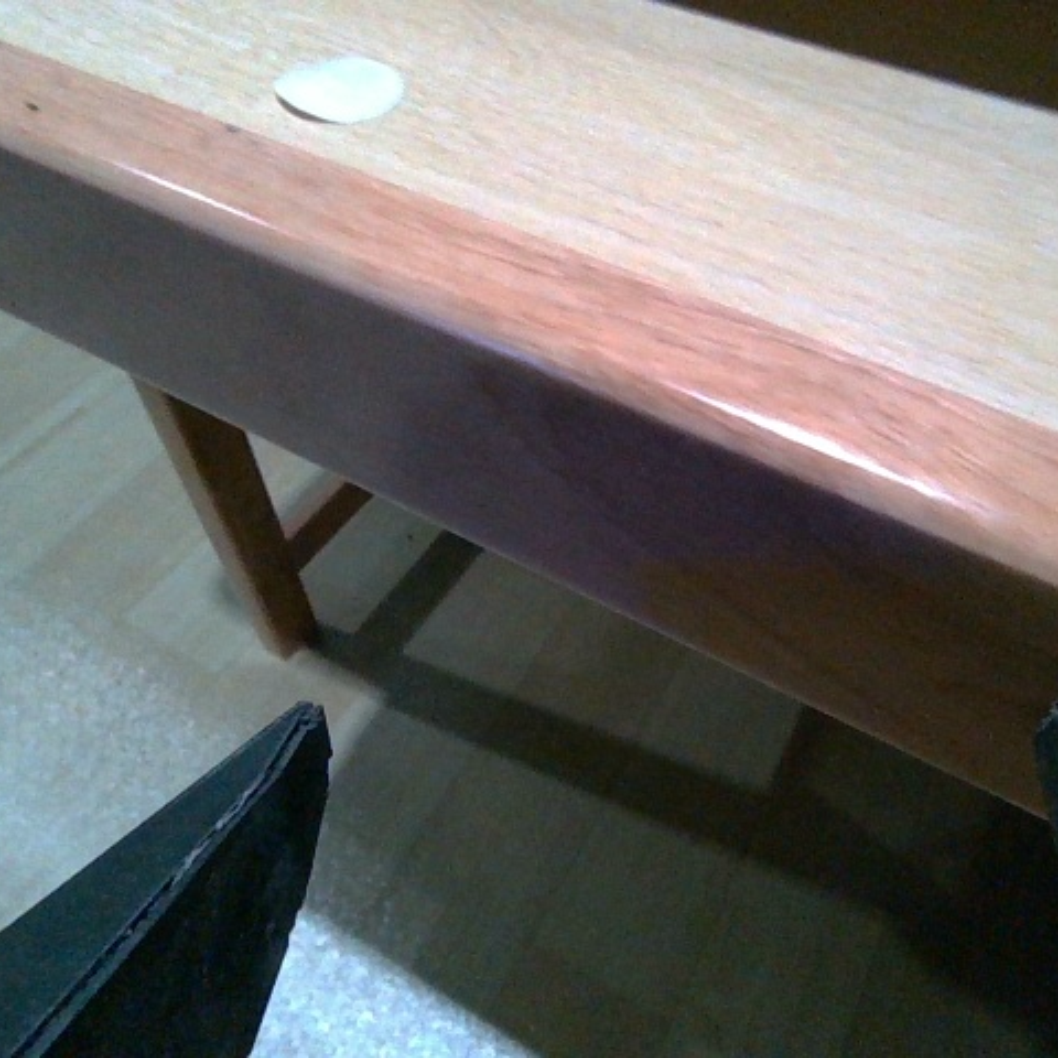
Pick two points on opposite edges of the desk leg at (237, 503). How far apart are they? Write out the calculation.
Actual size ≈ 5.5 cm
Opposite edges: (202, 522), (265, 490)
Apparent size = √((265 - 202)² + (522 - 490)²) = 71 px
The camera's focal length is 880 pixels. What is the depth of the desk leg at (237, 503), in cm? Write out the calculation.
Distance = focal length · actual size / apparent size = 880 · 5.5 / 71 = 68.2 cm
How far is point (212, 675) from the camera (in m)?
0.86
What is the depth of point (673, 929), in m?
0.74
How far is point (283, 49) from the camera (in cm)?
18.7
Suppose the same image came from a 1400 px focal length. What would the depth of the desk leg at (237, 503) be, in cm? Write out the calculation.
Distance = focal length · actual size / apparent size = 1400 · 5.5 / 71 = 108.5 cm
